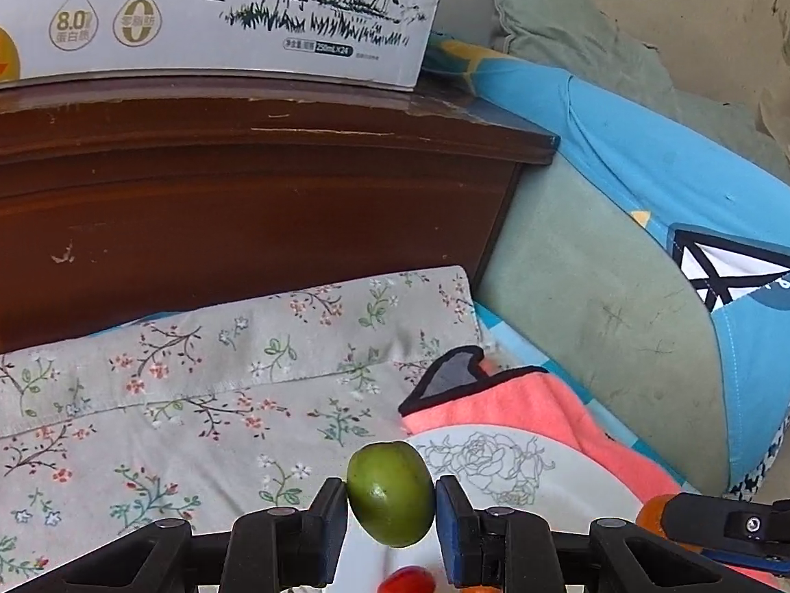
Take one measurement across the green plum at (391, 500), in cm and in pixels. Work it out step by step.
Real size ≈ 3.1 cm
Edges: (383, 443), (398, 547)
Apparent size = sqrt((398 - 383)^2 + (547 - 443)^2) = 105 px
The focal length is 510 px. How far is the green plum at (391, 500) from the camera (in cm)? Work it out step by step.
Distance = focal length * real size / apparent size = 510 * 3.1 / 105 = 15.1 cm
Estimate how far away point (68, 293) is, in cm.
27.0
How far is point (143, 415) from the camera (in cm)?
28.1
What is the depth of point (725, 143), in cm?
92.8
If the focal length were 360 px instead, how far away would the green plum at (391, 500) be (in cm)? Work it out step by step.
Distance = focal length * real size / apparent size = 360 * 3.1 / 105 = 10.6 cm
